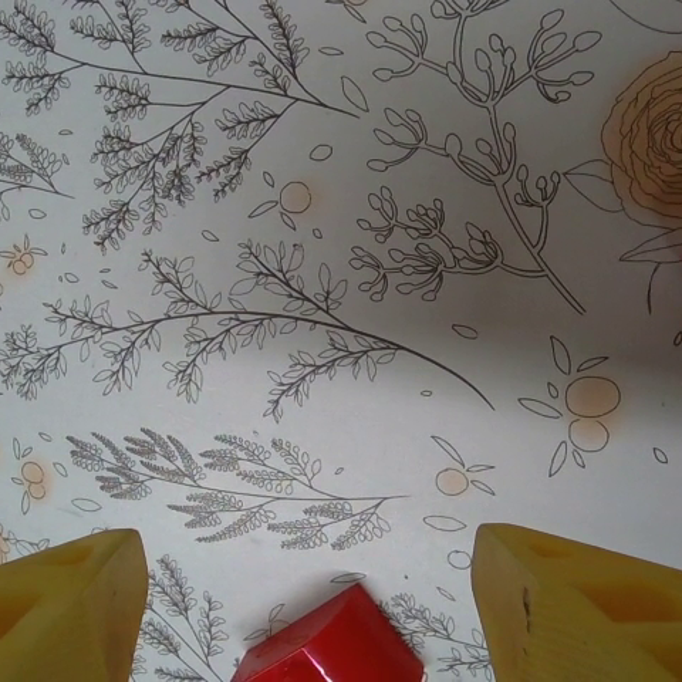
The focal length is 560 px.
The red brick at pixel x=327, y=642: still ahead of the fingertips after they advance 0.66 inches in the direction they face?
yep
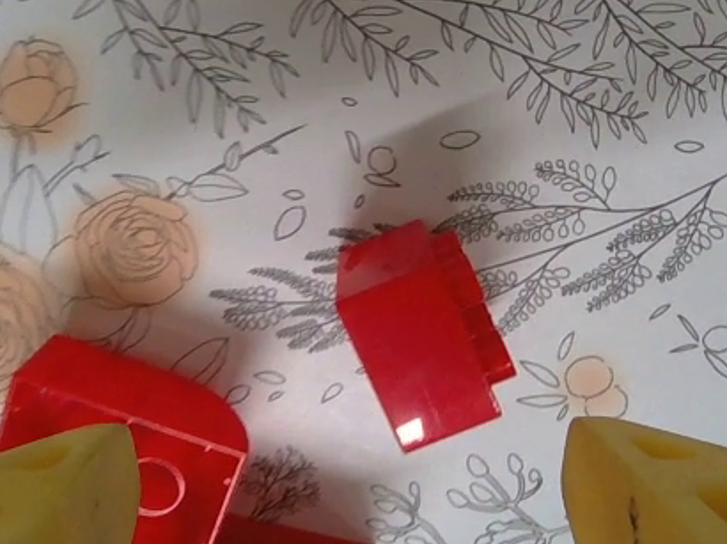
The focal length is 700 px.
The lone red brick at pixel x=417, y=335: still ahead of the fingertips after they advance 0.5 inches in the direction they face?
yep
